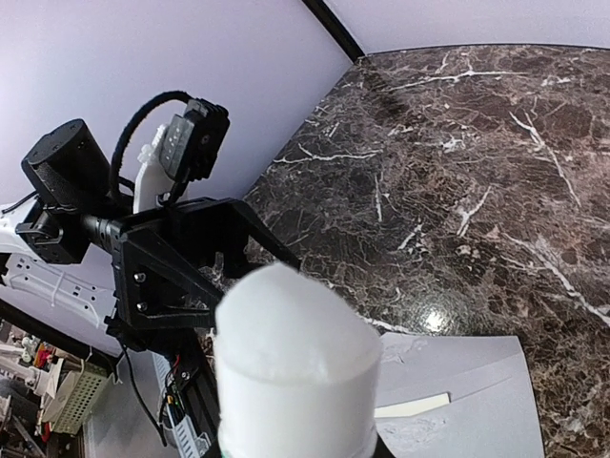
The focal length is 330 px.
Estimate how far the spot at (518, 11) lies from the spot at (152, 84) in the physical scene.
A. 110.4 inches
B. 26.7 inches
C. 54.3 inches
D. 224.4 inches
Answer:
B
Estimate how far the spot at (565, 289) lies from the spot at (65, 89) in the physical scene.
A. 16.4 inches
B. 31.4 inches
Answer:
B
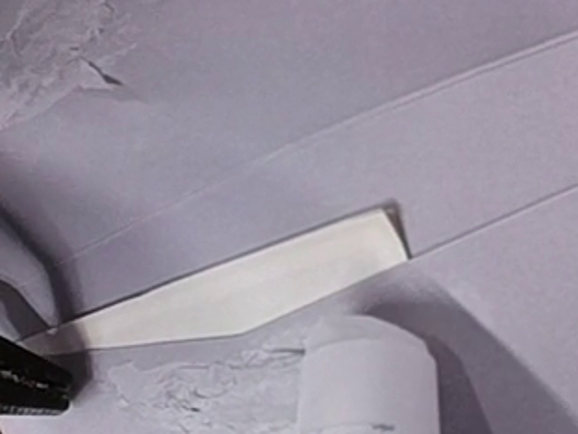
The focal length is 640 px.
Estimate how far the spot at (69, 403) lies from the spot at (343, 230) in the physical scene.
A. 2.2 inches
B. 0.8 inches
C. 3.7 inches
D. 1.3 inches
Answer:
C
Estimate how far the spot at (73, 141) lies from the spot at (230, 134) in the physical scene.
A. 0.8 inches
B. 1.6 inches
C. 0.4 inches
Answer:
B
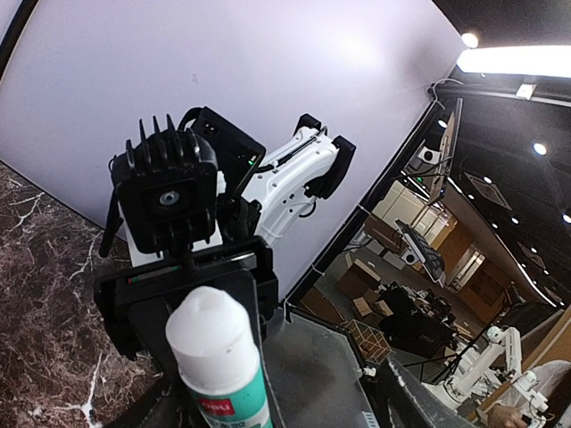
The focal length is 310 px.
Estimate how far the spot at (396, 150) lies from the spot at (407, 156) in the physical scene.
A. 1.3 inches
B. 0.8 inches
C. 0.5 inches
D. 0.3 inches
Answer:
A
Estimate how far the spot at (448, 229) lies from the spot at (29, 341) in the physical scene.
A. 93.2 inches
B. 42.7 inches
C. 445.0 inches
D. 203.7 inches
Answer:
D
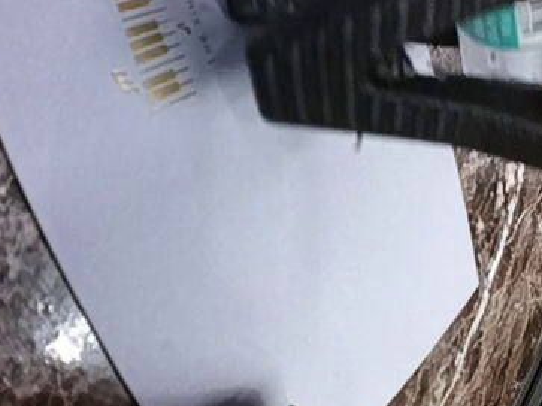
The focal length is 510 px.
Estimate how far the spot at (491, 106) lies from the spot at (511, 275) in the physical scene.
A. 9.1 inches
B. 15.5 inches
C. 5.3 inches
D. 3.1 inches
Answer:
C
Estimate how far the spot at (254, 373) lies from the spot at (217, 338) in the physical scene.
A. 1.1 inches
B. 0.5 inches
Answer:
B
